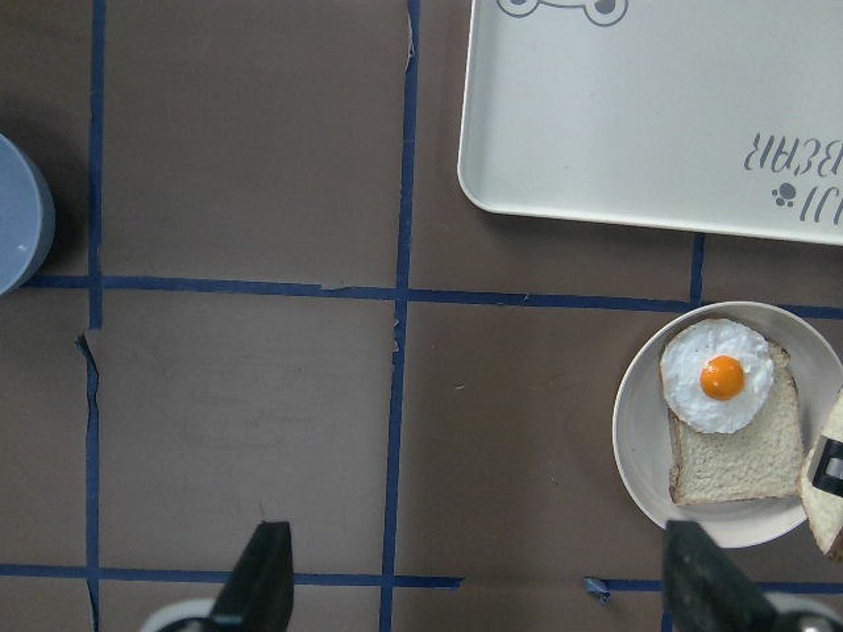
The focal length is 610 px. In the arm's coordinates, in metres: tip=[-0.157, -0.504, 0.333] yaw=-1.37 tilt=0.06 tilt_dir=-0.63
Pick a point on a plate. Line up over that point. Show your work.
Plate: pixel (742, 523)
Going straight down, the gripper lands at: (423, 360)
Gap right in the image ~ 0.262 m
Gap up in the image ~ -0.137 m
Image right, in the arm's axes = (cos(yaw), sin(yaw)) = (cos(-1.37), sin(-1.37)) = (0.199, -0.980)
Image up, in the arm's axes = (-sin(yaw), cos(yaw)) = (0.980, 0.199)
Move = gap right * image right + gap up * image up = 0.262 * (0.199, -0.980) + (-0.137) * (0.980, 0.199) = (-0.082, -0.284) m
New position = tip + move = (-0.157, -0.504) + (-0.082, -0.284) = (-0.239, -0.788) m
Length of the move = sqrt((-0.082)**2 + (-0.284)**2) = 0.296 m
Lined up already (within 0.02 m)? 0.296 >= 0.02, so no
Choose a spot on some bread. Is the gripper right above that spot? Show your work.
Bread: pixel (754, 461)
Going straight down, the gripper lands at: (423, 360)
Gap right in the image ~ 0.268 m
Gap up in the image ~ -0.083 m
Image right, in the arm's axes = (cos(yaw), sin(yaw)) = (cos(-1.37), sin(-1.37)) = (0.199, -0.980)
Image up, in the arm's axes = (-sin(yaw), cos(yaw)) = (0.980, 0.199)
Move = gap right * image right + gap up * image up = 0.268 * (0.199, -0.980) + (-0.083) * (0.980, 0.199) = (-0.028, -0.279) m
New position = tip + move = (-0.157, -0.504) + (-0.028, -0.279) = (-0.185, -0.783) m
Length of the move = sqrt((-0.028)**2 + (-0.279)**2) = 0.280 m
Lined up (within 0.02 m)? 0.280 >= 0.02, so no
